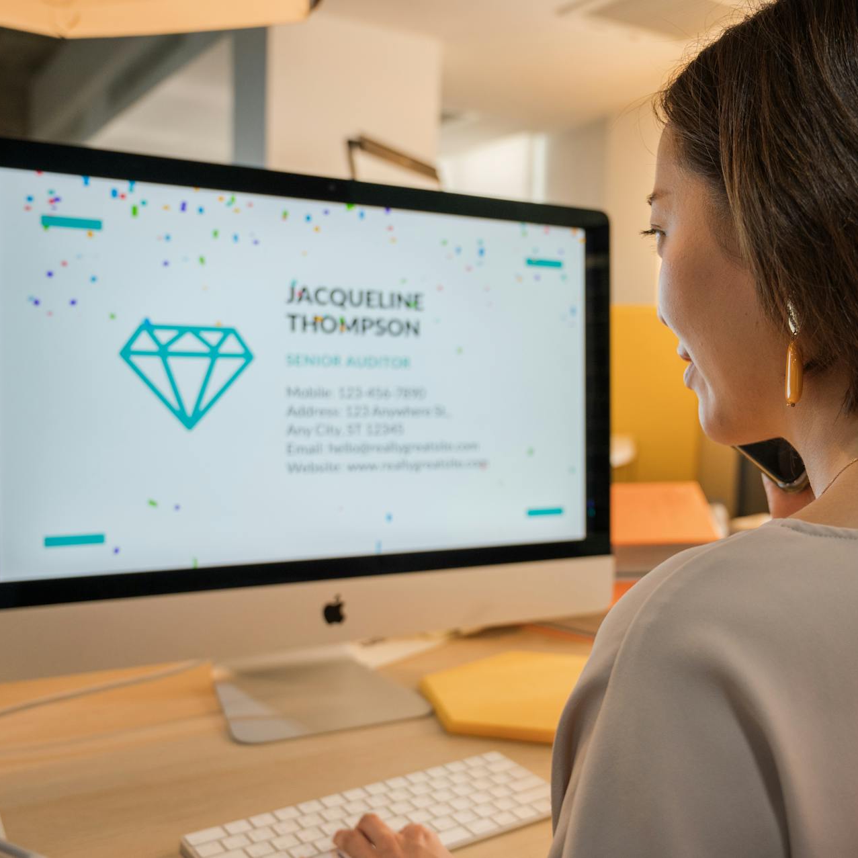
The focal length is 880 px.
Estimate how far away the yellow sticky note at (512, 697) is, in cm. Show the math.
Edges: (419, 684), (567, 700)
Real size: about 14.5 cm
Apparent size = sqrt((567 - 419)^2 + (700 - 684)^2) = 149 px
Distance = focal length * real size / apparent size = 880 * 14.5 / 149 = 85.6 cm
